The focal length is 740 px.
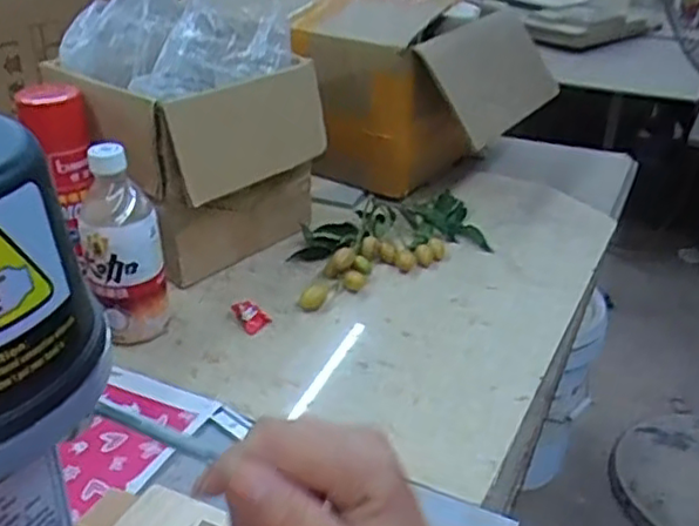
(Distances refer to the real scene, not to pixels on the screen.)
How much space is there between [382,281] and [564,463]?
87.5cm

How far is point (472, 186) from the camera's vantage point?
1.018 meters

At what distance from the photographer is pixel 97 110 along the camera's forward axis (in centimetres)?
75.0

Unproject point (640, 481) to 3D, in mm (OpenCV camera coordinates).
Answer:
(586, 440, 1493)

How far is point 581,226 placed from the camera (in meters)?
0.937

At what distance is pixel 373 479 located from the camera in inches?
10.46

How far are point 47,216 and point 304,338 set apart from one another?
1.798ft

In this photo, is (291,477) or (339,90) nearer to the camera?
(291,477)

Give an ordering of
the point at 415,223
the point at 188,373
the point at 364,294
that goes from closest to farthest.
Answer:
the point at 188,373
the point at 364,294
the point at 415,223

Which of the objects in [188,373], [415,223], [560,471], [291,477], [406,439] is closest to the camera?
[291,477]

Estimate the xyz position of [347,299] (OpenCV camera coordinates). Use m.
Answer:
(-0.002, 0.038, 0.768)

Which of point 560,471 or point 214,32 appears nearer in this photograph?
point 214,32

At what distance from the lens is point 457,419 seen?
2.037 ft

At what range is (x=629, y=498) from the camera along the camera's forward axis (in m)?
1.459

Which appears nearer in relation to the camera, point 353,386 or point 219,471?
point 219,471

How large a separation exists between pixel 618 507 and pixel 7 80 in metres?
1.317

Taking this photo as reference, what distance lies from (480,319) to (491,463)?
189mm

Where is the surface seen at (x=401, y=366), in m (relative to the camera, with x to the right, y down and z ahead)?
(0.048, 0.096, 0.686)

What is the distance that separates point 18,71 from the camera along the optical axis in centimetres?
99.6

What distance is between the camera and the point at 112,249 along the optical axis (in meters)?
0.653

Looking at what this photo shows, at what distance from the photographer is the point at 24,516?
0.225 meters

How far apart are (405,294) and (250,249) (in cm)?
19.5

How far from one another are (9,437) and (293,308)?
1.936 feet
